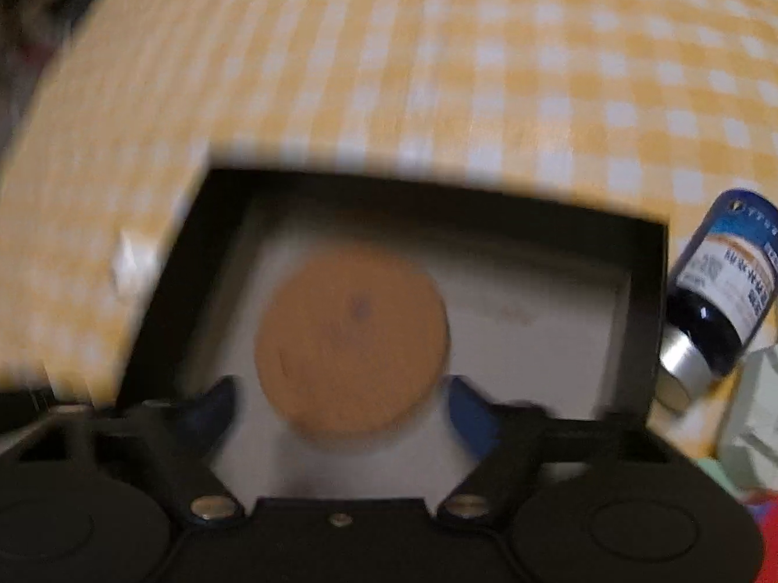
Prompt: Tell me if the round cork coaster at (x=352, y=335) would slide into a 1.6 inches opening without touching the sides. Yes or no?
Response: No.

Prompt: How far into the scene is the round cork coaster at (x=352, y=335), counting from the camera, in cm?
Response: 20.6

